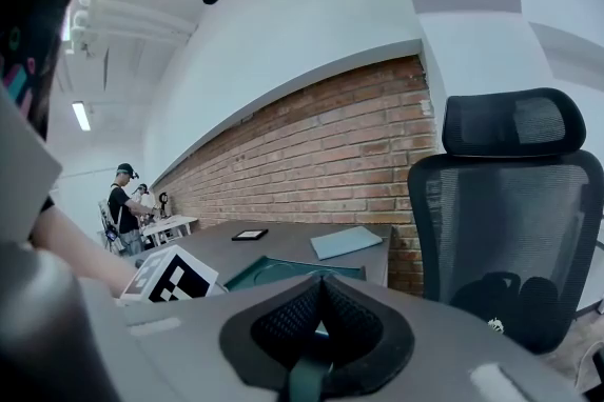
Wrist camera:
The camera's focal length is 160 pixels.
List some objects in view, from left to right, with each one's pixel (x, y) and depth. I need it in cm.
1. green tray: [266, 269], 31.1 cm
2. light blue notebook: [329, 246], 51.1 cm

